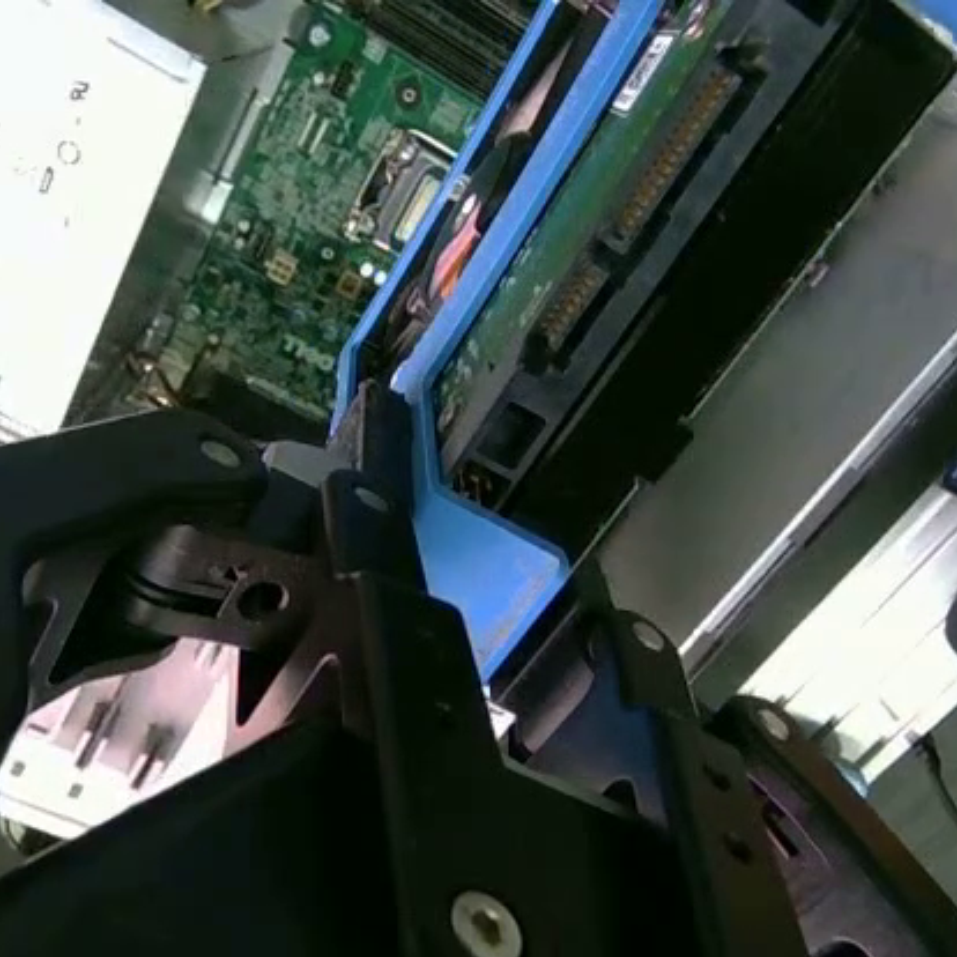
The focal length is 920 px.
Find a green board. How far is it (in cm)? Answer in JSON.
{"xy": [359, 137], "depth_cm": 39.0}
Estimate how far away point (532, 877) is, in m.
0.074
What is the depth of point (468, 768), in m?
0.081
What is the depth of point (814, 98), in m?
0.116
